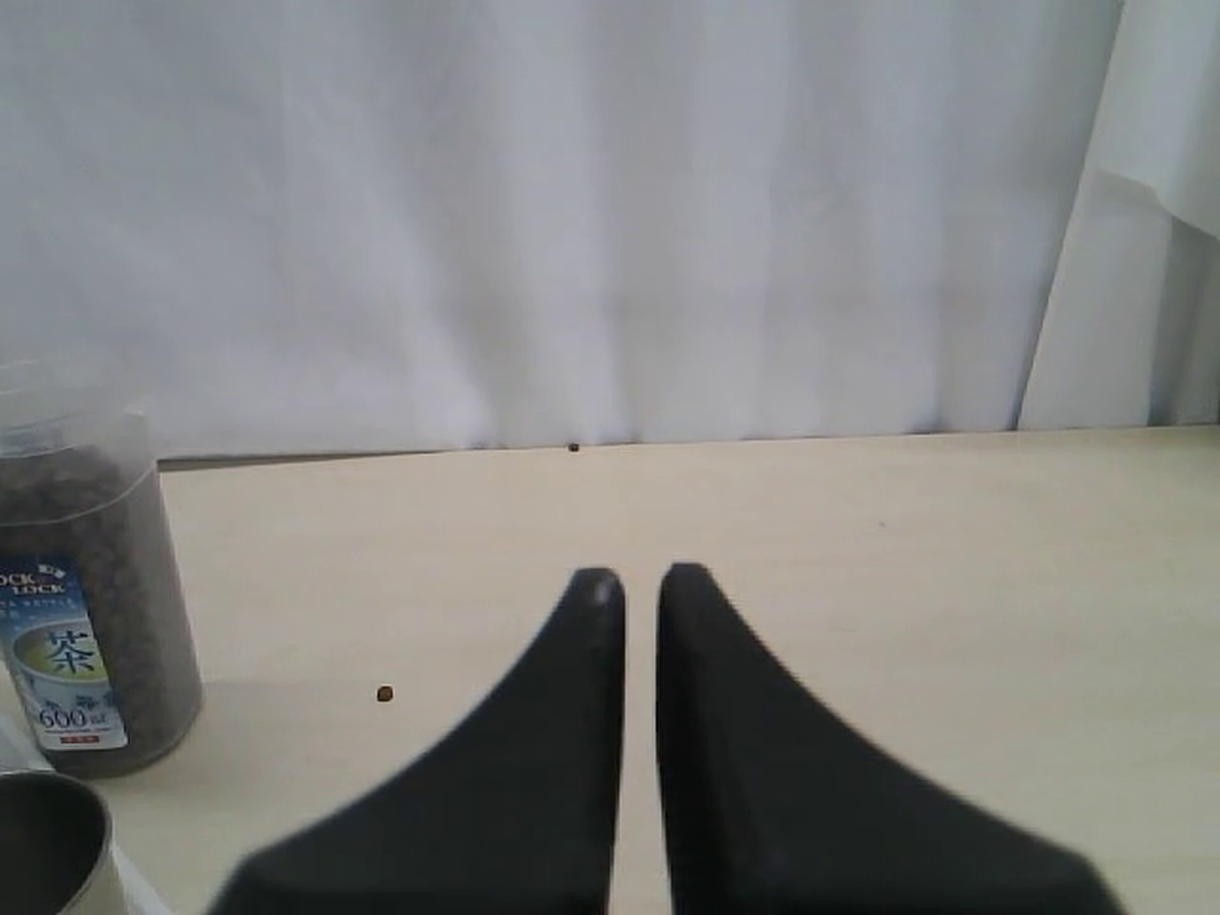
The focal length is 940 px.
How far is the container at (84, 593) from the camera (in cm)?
40.6
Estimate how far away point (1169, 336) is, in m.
0.699
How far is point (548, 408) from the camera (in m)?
0.704
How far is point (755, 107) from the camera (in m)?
0.613
